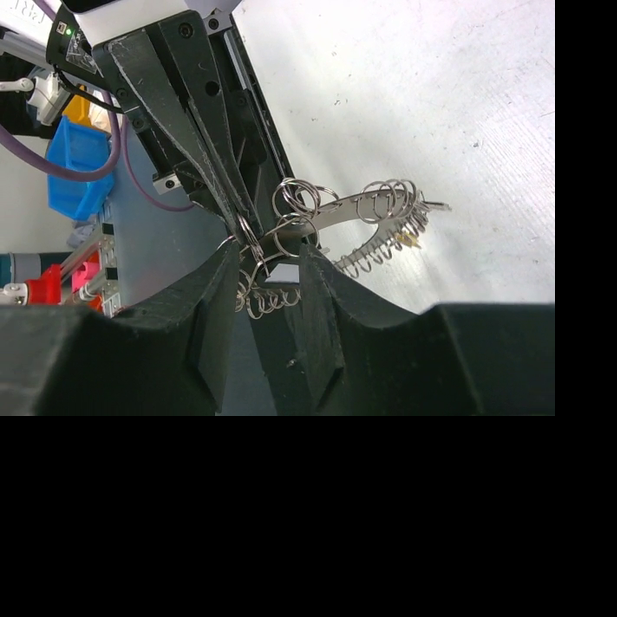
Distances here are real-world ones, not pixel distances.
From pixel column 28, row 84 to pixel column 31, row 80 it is 5.7 centimeters.
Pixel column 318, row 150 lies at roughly 50.2 centimeters from the camera.
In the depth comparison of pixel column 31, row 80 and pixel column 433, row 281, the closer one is pixel column 433, row 281.
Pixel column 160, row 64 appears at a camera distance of 17.6 centimeters.
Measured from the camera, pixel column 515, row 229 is 33.1 centimeters away.
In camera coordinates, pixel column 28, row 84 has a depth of 121.8 centimeters.
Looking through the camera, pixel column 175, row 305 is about 7.8 centimeters away.
